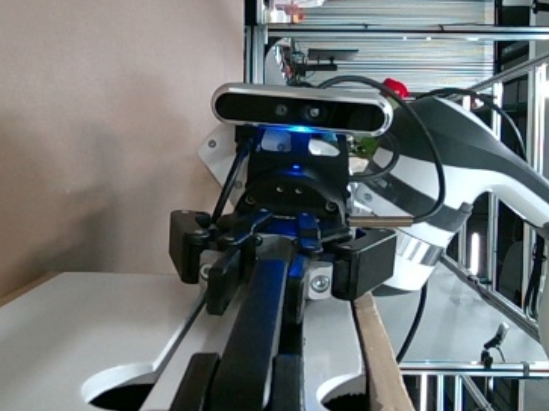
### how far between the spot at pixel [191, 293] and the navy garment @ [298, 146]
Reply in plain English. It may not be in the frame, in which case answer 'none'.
none

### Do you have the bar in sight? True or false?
True

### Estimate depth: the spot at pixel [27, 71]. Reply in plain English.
Its depth is about 13.8 inches.

